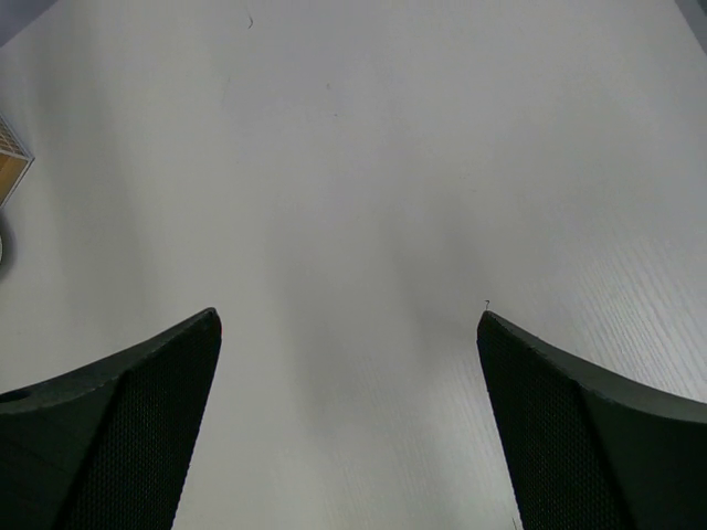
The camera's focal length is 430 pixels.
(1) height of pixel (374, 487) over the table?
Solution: 0.0 cm
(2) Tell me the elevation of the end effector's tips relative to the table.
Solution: 16.9 cm
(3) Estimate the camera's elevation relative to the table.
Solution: 30.7 cm
